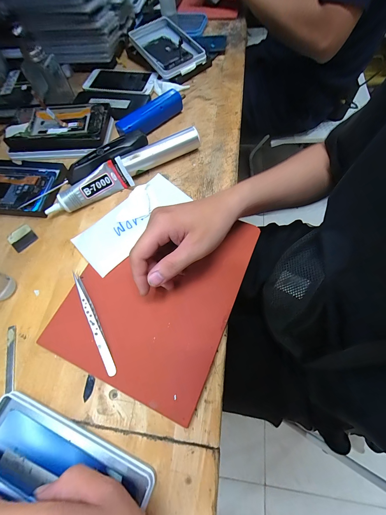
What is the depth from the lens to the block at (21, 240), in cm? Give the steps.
Opposite edges: (12, 246), (32, 230)
True size parallel to the image plane ~ 4.0 cm
Size in pixels = sqrt((32 - 12)**2 + (246 - 230)**2) = 26 px
Focal length ~ 230 px
Depth = focal length * true size / size in pixels = 230 * 4.0 / 26 = 35.4 cm
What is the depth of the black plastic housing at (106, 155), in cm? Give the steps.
Opposite edges: (66, 177), (145, 135)
True size parallel to the image plane ~ 14.4 cm
Size in pixels = sqrt((145 - 66)**2 + (177 - 135)**2) = 89 px
Depth = focal length * true size / size in pixels = 230 * 14.4 / 89 = 37.2 cm
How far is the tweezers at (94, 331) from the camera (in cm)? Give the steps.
Opposite edges: (75, 273), (113, 376)
True size parallel to the image plane ~ 13.2 cm
Size in pixels = sqrt((113 - 75)**2 + (376 - 273)**2) = 110 px
Depth = focal length * true size / size in pixels = 230 * 13.2 / 110 = 27.6 cm
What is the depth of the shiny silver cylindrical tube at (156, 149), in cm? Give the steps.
Opposite edges: (124, 167), (199, 136)
True size parallel to the image plane ~ 13.2 cm
Size in pixels = sqrt((199 - 124)**2 + (167 - 136)**2) = 81 px
Depth = focal length * true size / size in pixels = 230 * 13.2 / 81 = 37.5 cm
